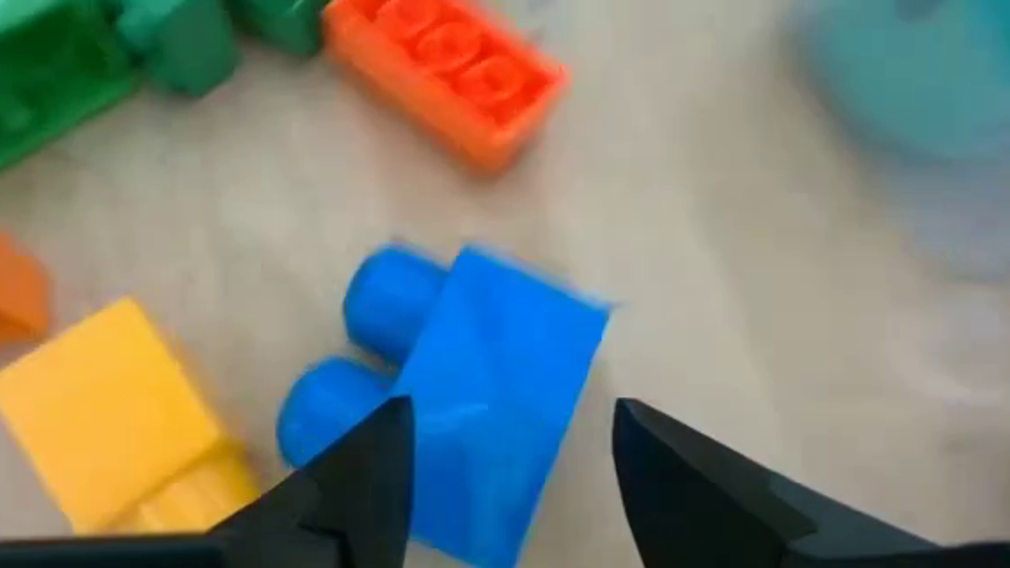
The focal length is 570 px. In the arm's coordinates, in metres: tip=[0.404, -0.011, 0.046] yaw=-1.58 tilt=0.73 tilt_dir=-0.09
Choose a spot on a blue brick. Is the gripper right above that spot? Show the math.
Blue brick: at (480, 400)
Where the gripper would land: (511, 427)
Gap right in the picture ≈ -0.006 m
Gap up in the picture ≈ 0.005 m
Picture right, in the arm's axes = (cos(yaw), sin(yaw)) = (cos(-1.58), sin(-1.58)) = (-0.009, -1.000)
Picture up, in the arm's axes = (-sin(yaw), cos(yaw)) = (1.000, -0.009)
Move = gap right * picture right + gap up * picture up = -0.006 * (-0.009, -1.000) + 0.005 * (1.000, -0.009) = (0.005, 0.006) m
Goal = tip + move = (0.404, -0.011) + (0.005, 0.006) = (0.409, -0.005) m
Distance to move = sqrt(0.005^2 + 0.006^2) = 0.008 m
Lined up (within 0.02 m)? 0.008 < 0.02, so yes
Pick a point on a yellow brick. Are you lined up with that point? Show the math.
Yellow brick: at (114, 418)
Where the gripper would land: (511, 427)
Gap right in the picture ≈ -0.081 m
Gap up in the picture ≈ 0.000 m
Picture right, in the arm's axes = (cos(yaw), sin(yaw)) = (cos(-1.58), sin(-1.58)) = (-0.009, -1.000)
Picture up, in the arm's axes = (-sin(yaw), cos(yaw)) = (1.000, -0.009)
Move = gap right * picture right + gap up * picture up = -0.081 * (-0.009, -1.000) + 0.000 * (1.000, -0.009) = (0.001, 0.081) m
Goal = tip + move = (0.404, -0.011) + (0.001, 0.081) = (0.405, 0.070) m
Distance to move = sqrt(0.001^2 + 0.081^2) = 0.081 m
Lined up (within 0.02 m)? 0.081 >= 0.02, so no
